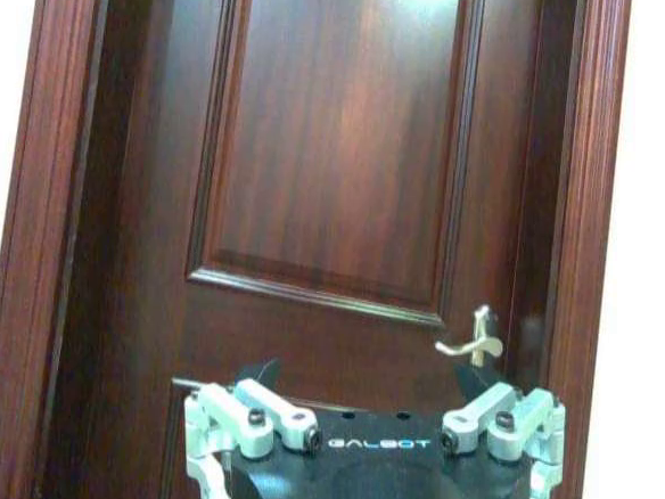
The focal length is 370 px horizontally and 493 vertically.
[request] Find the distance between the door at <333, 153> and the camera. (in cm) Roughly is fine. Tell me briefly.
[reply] That's 63 cm.
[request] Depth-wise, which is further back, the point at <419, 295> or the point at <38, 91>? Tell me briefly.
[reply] That would be the point at <419, 295>.
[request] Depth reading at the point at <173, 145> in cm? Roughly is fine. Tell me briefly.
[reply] The point at <173, 145> sits about 60 cm away.
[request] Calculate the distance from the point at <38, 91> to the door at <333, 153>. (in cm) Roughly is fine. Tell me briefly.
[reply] 40 cm or so.
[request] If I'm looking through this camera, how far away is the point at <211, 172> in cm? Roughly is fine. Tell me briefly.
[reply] 61 cm, roughly.
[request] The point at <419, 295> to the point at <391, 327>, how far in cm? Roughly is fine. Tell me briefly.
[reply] Best guess: 6 cm.
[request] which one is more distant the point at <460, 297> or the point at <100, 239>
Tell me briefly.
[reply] The point at <460, 297>, it's more distant.
